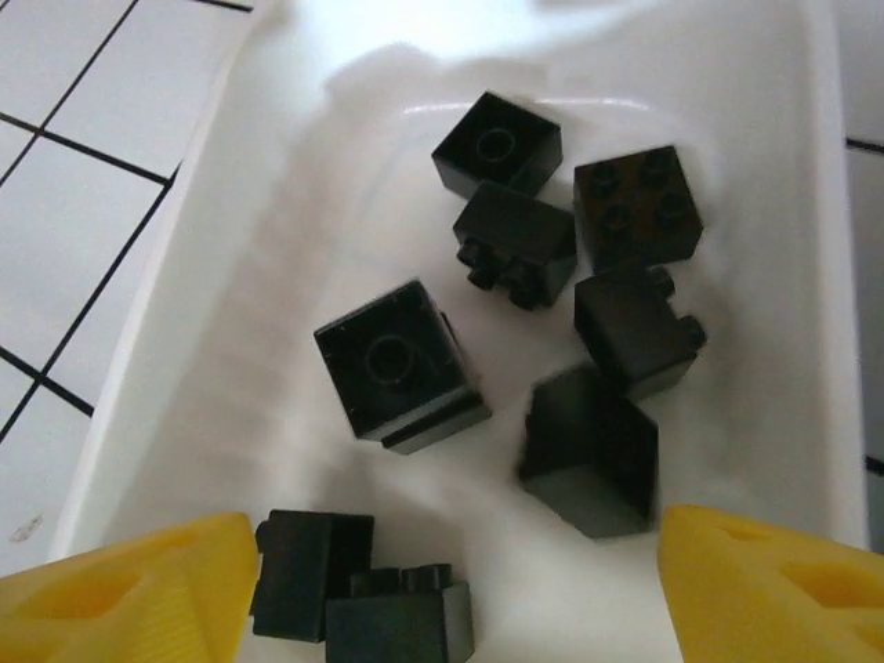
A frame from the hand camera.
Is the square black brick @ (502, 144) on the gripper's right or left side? right
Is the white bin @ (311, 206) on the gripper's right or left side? left
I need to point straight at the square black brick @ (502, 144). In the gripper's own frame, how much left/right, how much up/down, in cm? 1.8 to the right, 4.9 up
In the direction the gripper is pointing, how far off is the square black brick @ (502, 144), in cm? 12.3
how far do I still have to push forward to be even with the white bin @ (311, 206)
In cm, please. 13.6
